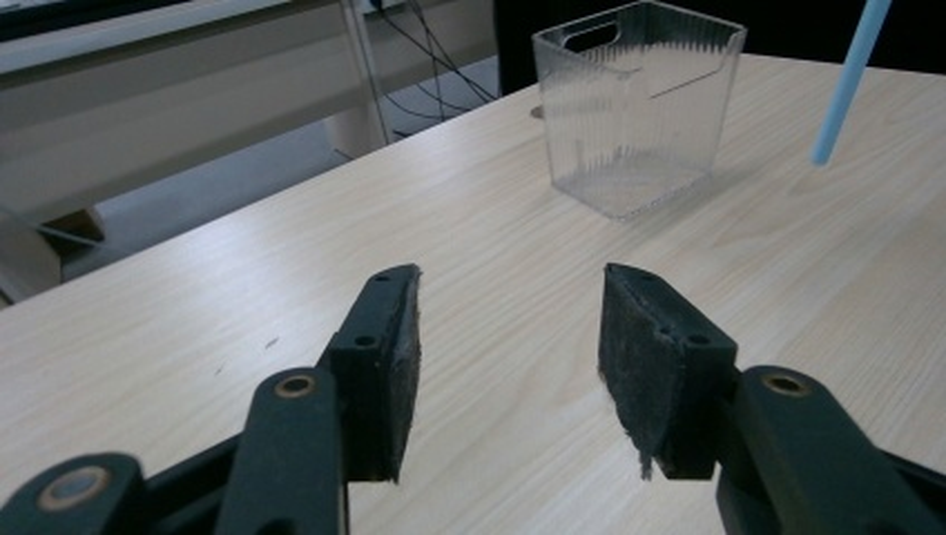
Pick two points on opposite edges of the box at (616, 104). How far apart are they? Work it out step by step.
Actual size ≈ 13.4 cm
Edge pixels: (540, 86), (722, 130)
Apparent size = √((722 − 540)² + (130 − 86)²) = 187 px
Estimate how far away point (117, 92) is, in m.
1.182
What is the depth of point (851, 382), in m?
0.218
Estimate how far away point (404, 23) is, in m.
1.544
